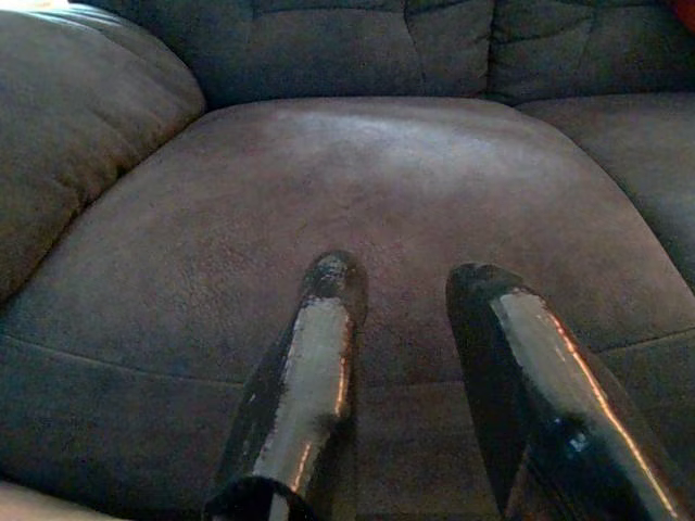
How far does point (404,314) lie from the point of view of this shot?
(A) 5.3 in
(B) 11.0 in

(B) 11.0 in

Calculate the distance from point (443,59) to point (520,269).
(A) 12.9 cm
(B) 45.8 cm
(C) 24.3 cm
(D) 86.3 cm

(B) 45.8 cm

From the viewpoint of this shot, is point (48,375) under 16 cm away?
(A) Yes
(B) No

(B) No

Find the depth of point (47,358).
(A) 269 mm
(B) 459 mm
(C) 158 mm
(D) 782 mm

(A) 269 mm

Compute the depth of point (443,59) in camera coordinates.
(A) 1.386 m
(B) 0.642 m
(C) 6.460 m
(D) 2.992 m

(B) 0.642 m

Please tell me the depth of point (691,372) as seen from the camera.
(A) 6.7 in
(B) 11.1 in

(B) 11.1 in

